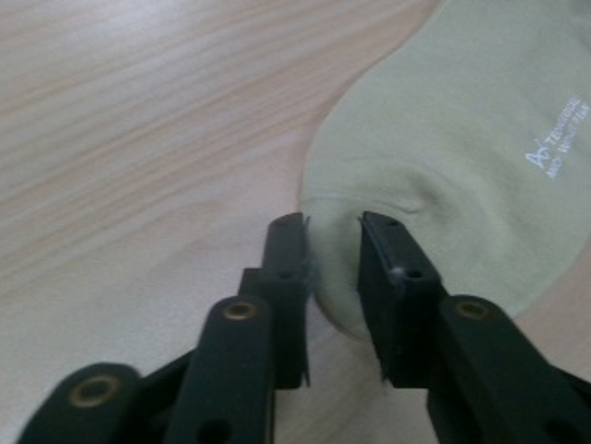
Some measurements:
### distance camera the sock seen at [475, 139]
0.126 metres

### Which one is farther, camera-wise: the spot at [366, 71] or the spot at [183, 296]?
The spot at [366, 71]

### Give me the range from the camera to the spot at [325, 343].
0.107 metres

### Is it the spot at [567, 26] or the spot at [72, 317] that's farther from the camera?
The spot at [567, 26]

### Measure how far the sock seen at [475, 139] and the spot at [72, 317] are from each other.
0.127 metres

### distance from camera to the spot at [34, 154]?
0.118 metres

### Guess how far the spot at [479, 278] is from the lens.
0.102 metres

